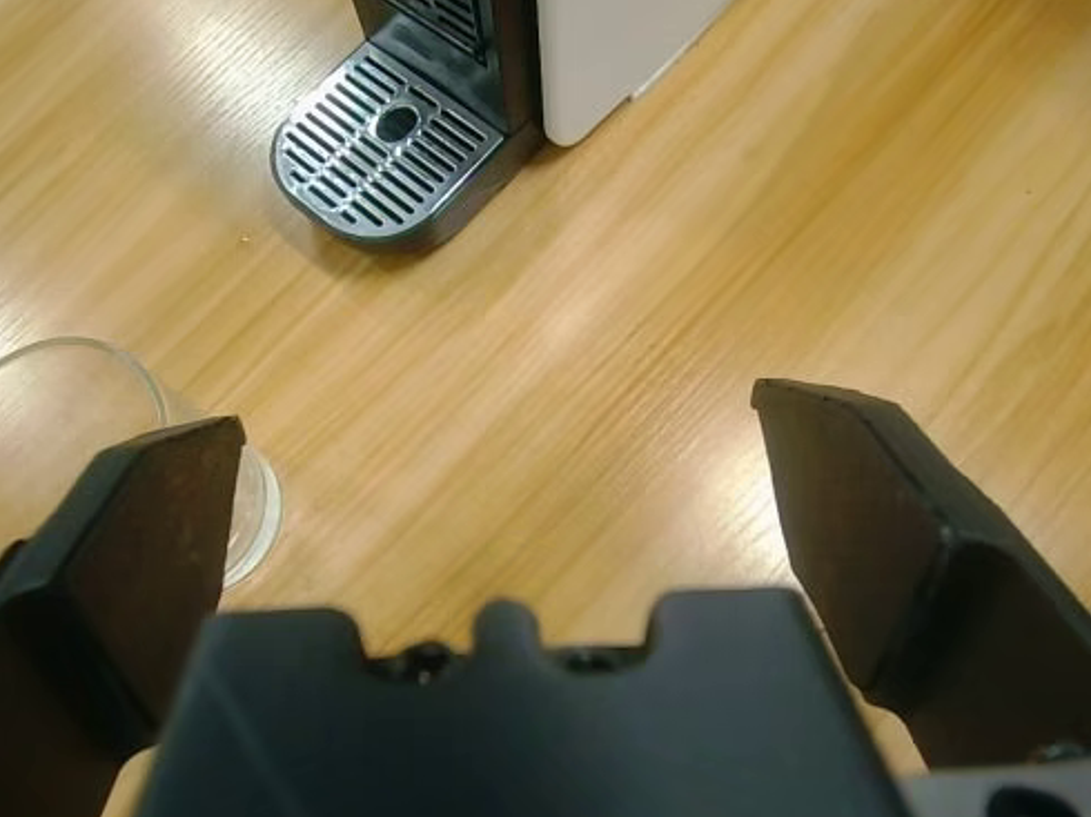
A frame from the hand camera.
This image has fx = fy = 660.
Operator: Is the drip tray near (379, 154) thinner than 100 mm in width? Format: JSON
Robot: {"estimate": true}
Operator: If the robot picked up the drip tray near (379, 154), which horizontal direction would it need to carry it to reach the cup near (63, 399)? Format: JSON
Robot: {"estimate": "left"}
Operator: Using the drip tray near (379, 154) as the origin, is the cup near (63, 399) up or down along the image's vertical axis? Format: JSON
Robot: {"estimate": "down"}
